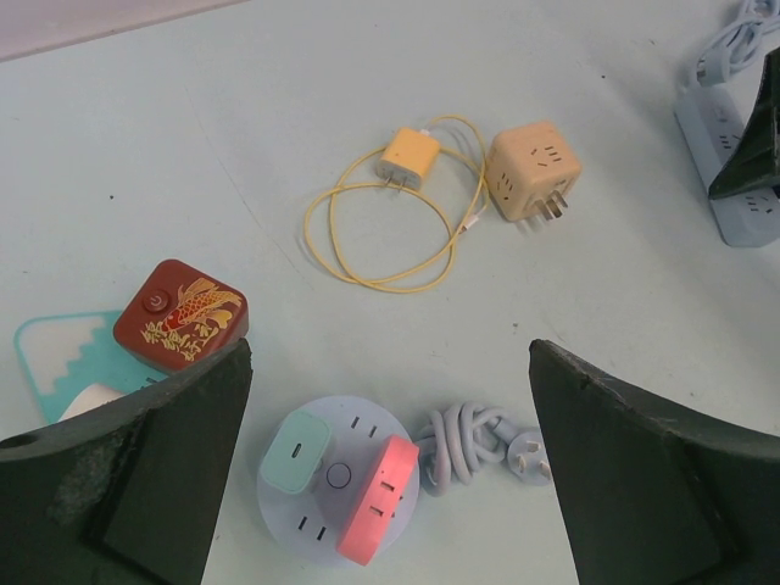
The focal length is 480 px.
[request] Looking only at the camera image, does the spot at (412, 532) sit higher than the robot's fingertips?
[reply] no
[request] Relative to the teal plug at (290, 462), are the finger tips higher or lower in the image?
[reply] higher
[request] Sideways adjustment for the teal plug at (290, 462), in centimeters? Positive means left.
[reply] 5
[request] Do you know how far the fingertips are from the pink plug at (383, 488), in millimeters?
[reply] 119
